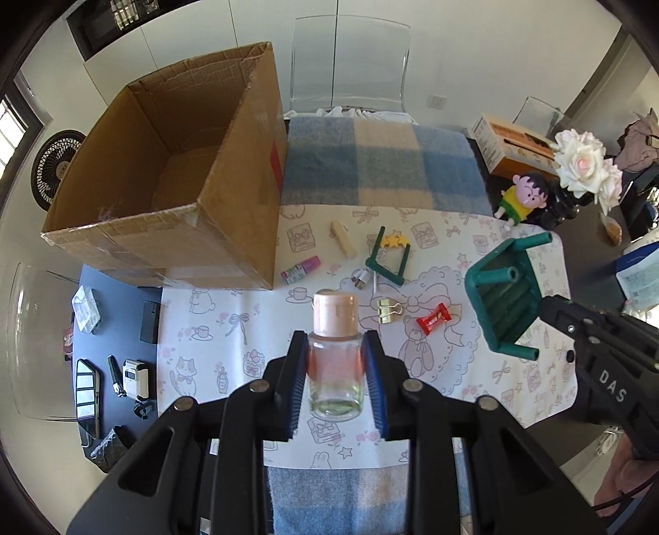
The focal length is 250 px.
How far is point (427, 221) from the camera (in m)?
0.393
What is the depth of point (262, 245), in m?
0.287
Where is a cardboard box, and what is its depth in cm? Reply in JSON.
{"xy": [164, 181], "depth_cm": 39.5}
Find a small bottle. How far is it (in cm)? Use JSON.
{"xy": [334, 354], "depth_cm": 11.1}
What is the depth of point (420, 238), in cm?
38.2
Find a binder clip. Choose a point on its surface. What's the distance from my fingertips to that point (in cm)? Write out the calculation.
Where the fingertips would meet: at (334, 338), depth: about 13.1 cm
Binder clip: at (387, 310), depth: about 34.0 cm
Ahead = object depth - fingertip depth = 34.0 - 13.1 = 20.9 cm
Right of the fingertips: about 7.2 cm
Down from the fingertips: about 1.6 cm
Distance = sqrt(ahead^2 + right^2 + down^2) = sqrt(20.9^2 + 7.2^2 + 1.6^2) = 22.2 cm
